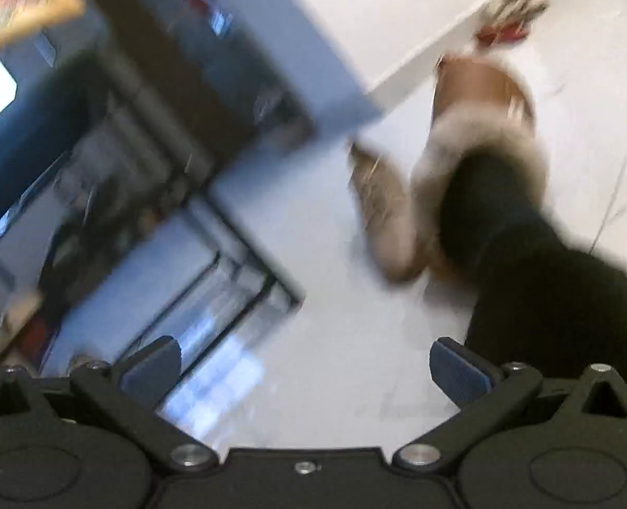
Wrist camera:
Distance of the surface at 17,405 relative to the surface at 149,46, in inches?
112.1in
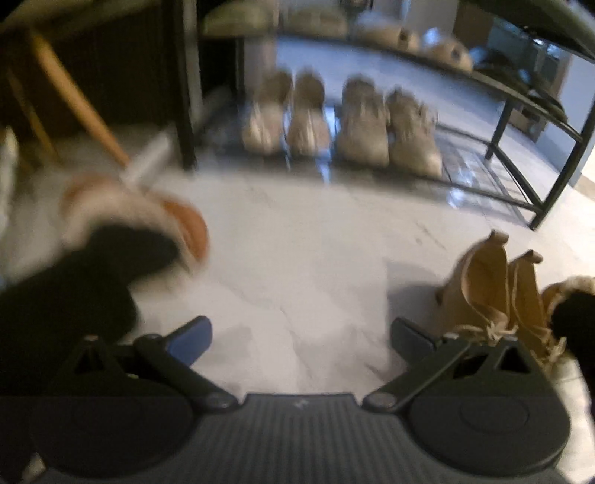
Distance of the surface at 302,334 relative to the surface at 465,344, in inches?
8.8in
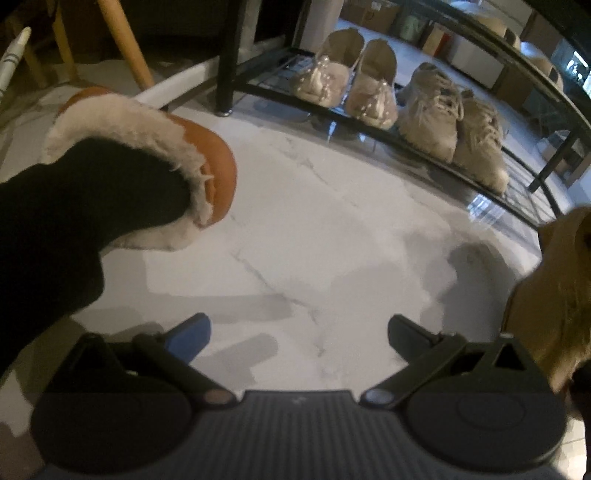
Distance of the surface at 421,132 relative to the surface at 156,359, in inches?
16.4in
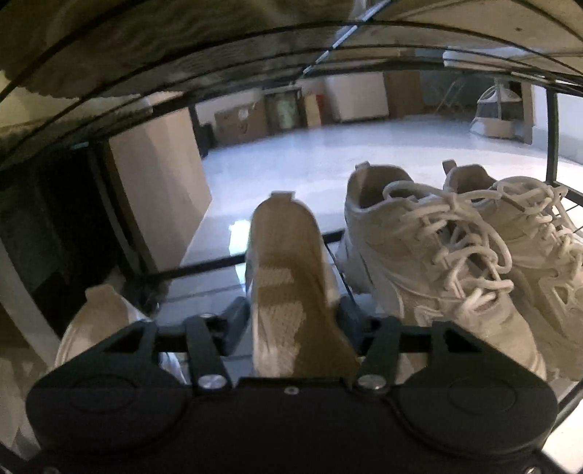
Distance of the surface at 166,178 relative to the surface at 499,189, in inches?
22.2in
